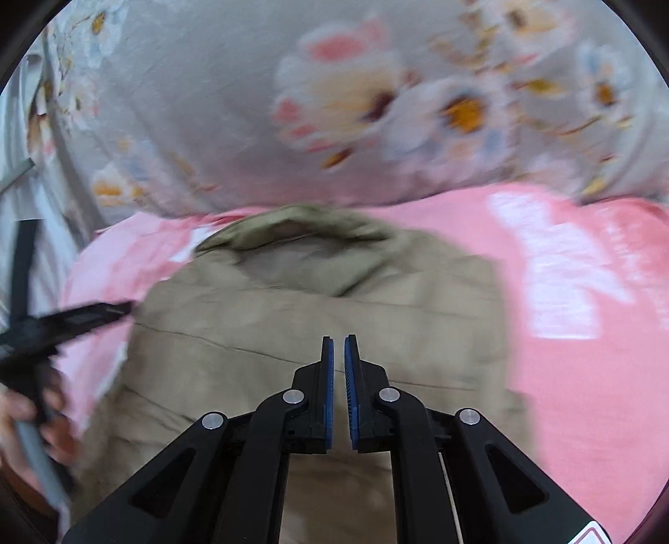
depth reading for the spot at (379, 75) = 23 cm
front-most of the spot at (447, 137), the spot at (125, 224) = The spot at (447, 137)
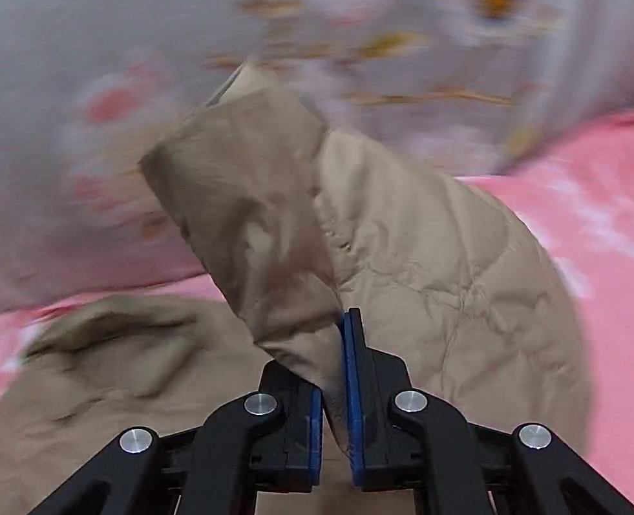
depth reading for the spot at (28, 190) = 40 cm
front-most of the spot at (497, 315), the spot at (116, 264) = The spot at (497, 315)
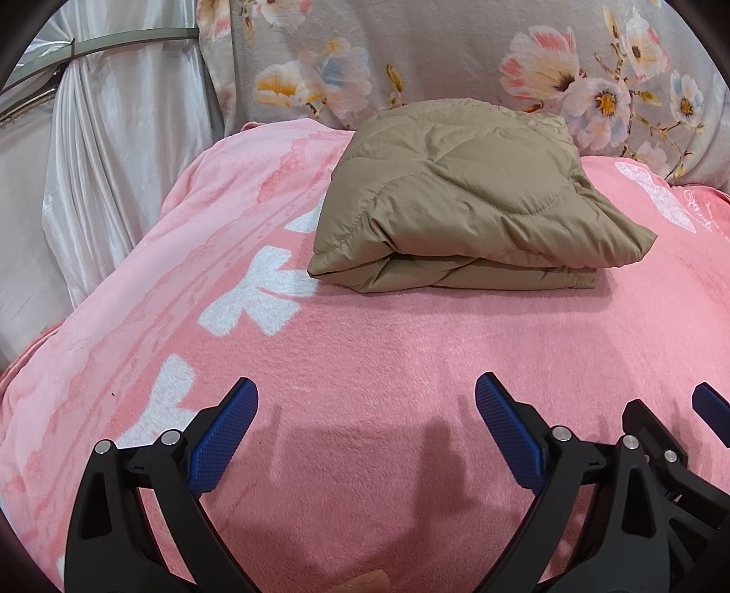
depth reading for the spot at (221, 424) = 8 cm
front-most of the spot at (426, 435), the spot at (326, 107) = The spot at (426, 435)
